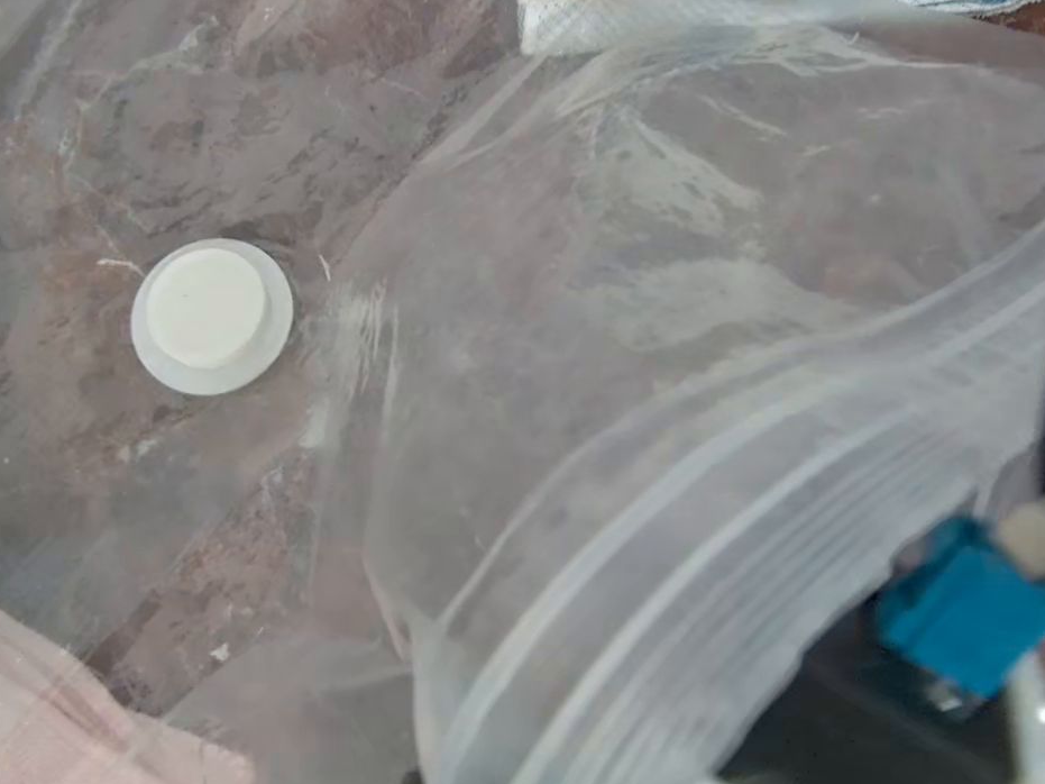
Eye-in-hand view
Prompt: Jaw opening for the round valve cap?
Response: Around 59mm.

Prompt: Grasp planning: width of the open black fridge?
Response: Not in frame.

